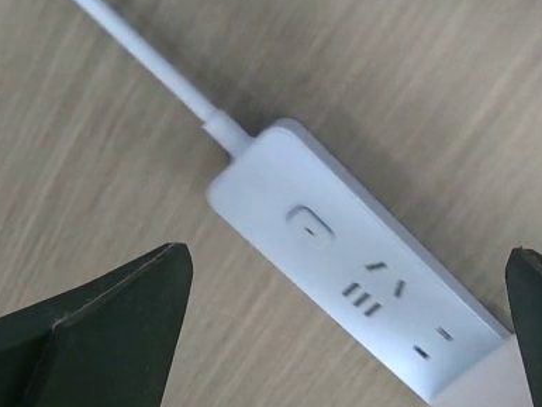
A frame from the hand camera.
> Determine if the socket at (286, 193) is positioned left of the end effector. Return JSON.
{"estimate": true}
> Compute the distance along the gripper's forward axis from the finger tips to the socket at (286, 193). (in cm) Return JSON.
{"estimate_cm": 5.0}
